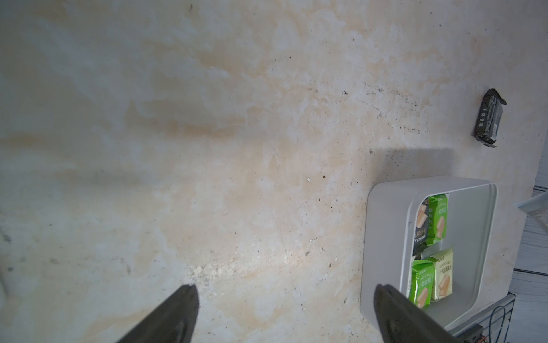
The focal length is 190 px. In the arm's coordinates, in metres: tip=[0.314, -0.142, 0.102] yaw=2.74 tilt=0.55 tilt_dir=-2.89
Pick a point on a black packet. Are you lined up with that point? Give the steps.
Black packet: at (488, 122)
Going straight down, the gripper lands at: (234, 221)
Offset right in the picture ~ 0.405 m
Offset up in the picture ~ 0.098 m
Picture right, in the arm's axes = (cos(yaw), sin(yaw)) = (cos(2.74), sin(2.74)) = (-0.920, 0.391)
Picture up, in the arm's axes = (-sin(yaw), cos(yaw)) = (-0.391, -0.920)
Move = offset right * picture right + offset up * picture up = 0.405 * (-0.920, 0.391) + 0.098 * (-0.391, -0.920) = (-0.411, 0.068) m
New position = tip + move = (0.314, -0.142) + (-0.411, 0.068) = (-0.097, -0.074) m
Length of the move = sqrt((-0.411)**2 + 0.068**2) = 0.417 m
Lined up (within 0.02 m)? 0.417 >= 0.02, so no
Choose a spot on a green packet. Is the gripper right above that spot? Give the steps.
Green packet: at (423, 272)
Going straight down, the gripper lands at: (234, 221)
Offset right in the picture ~ 0.241 m
Offset up in the picture ~ -0.093 m
Picture right, in the arm's axes = (cos(yaw), sin(yaw)) = (cos(2.74), sin(2.74)) = (-0.920, 0.391)
Picture up, in the arm's axes = (-sin(yaw), cos(yaw)) = (-0.391, -0.920)
Move = offset right * picture right + offset up * picture up = 0.241 * (-0.920, 0.391) + (-0.093) * (-0.391, -0.920) = (-0.185, 0.180) m
New position = tip + move = (0.314, -0.142) + (-0.185, 0.180) = (0.129, 0.038) m
Length of the move = sqrt((-0.185)**2 + 0.180**2) = 0.258 m
Lined up (within 0.02 m)? 0.258 >= 0.02, so no
